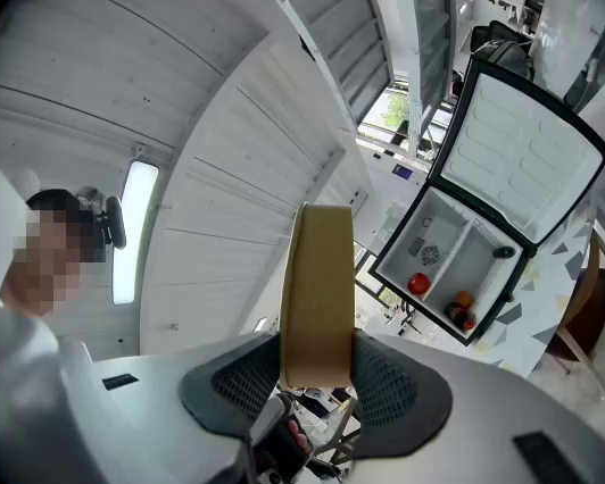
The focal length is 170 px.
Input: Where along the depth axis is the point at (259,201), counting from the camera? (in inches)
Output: 81.5 in
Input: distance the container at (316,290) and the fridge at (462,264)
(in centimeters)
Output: 80.2 cm
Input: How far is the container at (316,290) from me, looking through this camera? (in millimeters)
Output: 110 mm
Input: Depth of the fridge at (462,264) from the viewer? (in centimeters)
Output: 55.5 cm
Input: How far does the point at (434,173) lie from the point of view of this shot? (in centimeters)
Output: 44.2 cm
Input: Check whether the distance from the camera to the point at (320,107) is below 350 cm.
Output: Yes
